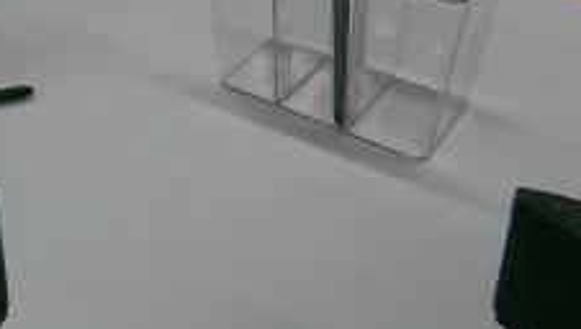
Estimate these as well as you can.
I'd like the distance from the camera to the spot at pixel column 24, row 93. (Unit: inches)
13 in

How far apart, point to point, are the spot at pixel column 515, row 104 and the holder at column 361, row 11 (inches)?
5 in

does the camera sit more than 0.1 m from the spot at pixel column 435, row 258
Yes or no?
yes

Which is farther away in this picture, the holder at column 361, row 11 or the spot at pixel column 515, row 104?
the spot at pixel column 515, row 104

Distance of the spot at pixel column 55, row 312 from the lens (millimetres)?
219 mm

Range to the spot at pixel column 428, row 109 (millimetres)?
260 mm

